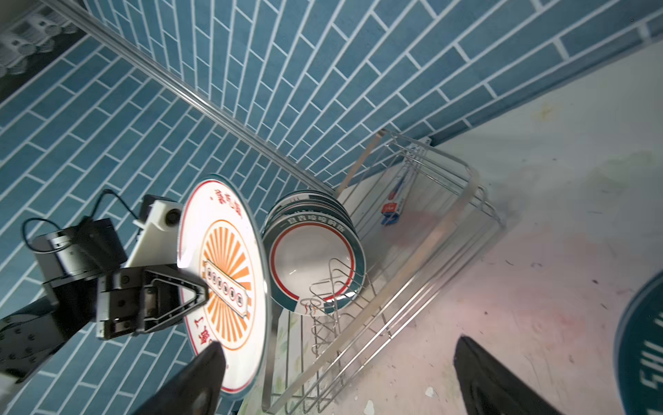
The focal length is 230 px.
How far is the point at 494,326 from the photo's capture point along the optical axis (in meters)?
0.25

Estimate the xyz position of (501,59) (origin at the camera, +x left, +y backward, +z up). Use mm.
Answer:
(-246, -351, 222)

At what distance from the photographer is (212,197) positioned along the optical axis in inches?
7.98

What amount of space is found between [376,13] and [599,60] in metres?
0.30

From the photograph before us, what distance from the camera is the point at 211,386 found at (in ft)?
0.28

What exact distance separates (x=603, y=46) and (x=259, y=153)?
81.6 centimetres

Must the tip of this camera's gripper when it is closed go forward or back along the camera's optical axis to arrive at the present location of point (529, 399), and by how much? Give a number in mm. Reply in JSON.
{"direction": "back", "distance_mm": 34}

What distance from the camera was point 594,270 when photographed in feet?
0.68

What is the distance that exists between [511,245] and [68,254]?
19.82 inches

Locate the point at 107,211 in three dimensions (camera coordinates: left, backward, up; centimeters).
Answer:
(61.1, -62.0, 1.5)

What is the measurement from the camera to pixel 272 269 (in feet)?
1.45

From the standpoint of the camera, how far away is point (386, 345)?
1.146ft

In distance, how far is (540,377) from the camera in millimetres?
202

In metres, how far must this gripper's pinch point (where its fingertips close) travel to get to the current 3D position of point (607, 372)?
0.23

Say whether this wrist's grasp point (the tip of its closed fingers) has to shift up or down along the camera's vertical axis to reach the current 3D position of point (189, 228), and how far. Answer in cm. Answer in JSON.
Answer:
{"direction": "up", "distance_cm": 4.0}

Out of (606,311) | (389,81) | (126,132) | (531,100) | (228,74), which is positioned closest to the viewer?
(606,311)

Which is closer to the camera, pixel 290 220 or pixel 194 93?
pixel 290 220

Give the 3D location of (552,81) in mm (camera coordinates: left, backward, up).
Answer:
(-318, -346, 189)

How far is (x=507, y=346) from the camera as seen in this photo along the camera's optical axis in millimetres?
231

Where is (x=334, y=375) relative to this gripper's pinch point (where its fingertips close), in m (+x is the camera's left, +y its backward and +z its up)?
(0.004, -0.318, -0.210)

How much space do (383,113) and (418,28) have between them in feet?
0.57

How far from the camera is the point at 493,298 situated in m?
0.26

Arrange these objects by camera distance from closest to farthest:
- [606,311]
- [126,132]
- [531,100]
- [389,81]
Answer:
[606,311] < [531,100] < [389,81] < [126,132]

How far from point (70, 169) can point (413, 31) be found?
0.85 metres

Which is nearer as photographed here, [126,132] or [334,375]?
[334,375]

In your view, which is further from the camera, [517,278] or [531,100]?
[531,100]

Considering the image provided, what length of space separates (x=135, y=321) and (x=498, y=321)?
370 mm
